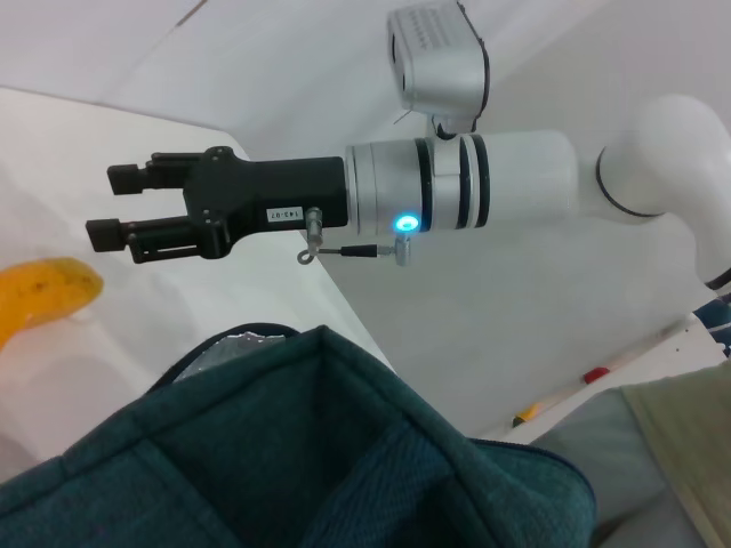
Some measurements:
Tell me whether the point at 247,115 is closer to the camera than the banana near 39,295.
nope
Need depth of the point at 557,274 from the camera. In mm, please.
1538 mm
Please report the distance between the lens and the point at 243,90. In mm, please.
759 mm
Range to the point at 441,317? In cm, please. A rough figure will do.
162 cm
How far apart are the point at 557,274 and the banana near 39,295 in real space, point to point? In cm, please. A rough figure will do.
131 cm
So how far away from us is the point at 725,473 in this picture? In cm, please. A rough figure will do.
79 cm
